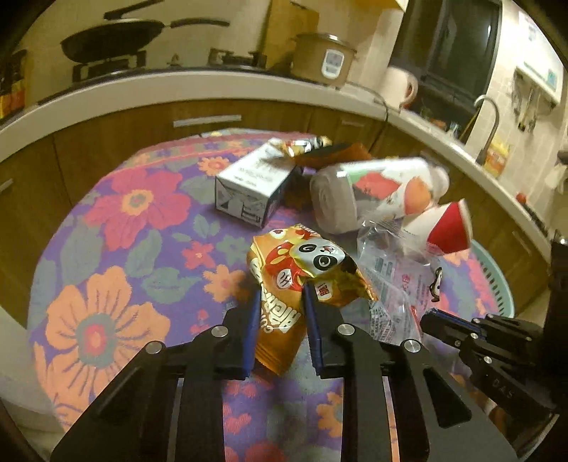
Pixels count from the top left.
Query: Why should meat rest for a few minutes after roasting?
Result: Resting helps the meat hold on to its juices when it is cut.
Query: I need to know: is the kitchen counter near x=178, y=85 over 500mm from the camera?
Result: no
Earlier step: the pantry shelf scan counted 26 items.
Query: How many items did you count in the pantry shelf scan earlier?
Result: I counted 26 items in the pantry shelf scan.
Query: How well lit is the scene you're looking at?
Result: Bright and evenly lit
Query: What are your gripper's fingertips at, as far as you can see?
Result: They are at a crumpled orange, red and yellow packet, though I can't tell how firmly it is held.
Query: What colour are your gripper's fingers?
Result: Black
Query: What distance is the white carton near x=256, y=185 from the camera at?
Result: 184mm
